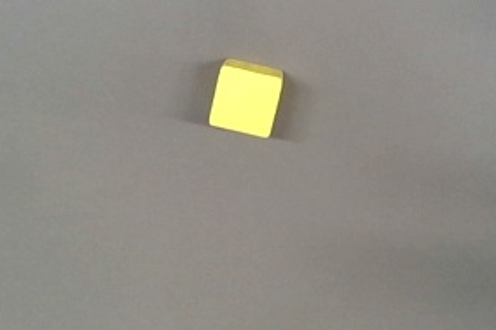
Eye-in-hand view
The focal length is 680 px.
Can the hand, opened 0.03 m, get around the yellow block at pixel x=248, y=88?
Answer: No.
Distance of the yellow block at pixel x=248, y=88 from the lens, in m?
Answer: 0.525 m.
